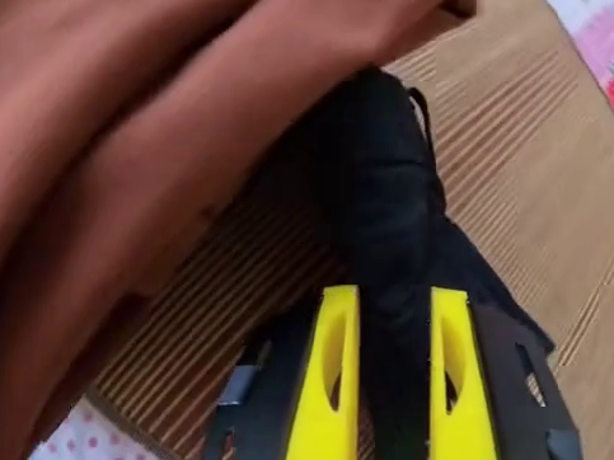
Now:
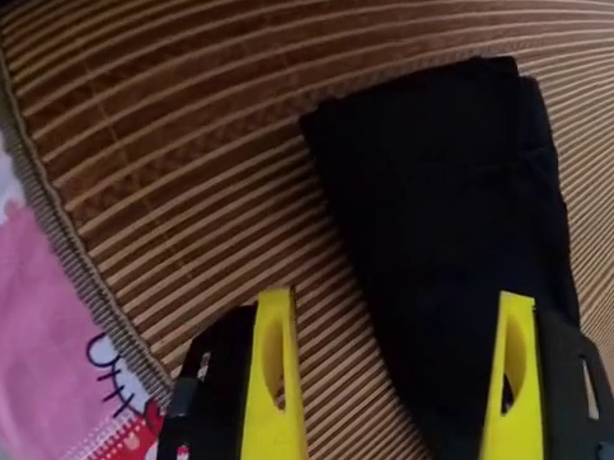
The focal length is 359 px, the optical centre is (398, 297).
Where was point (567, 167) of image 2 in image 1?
[507, 280]
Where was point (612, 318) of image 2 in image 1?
[590, 361]
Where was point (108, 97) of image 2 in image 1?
[183, 403]
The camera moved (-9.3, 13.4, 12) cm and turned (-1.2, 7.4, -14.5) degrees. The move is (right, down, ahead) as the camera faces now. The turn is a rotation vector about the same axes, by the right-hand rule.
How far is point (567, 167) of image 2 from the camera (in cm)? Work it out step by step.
Match in image 1: (507, 280)
Lens distortion: too large to triangulate
Depth by eye: about 33.8 cm
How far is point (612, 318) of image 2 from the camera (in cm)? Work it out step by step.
Match in image 1: (590, 361)
Lens distortion: too large to triangulate
Depth by eye: about 46.5 cm
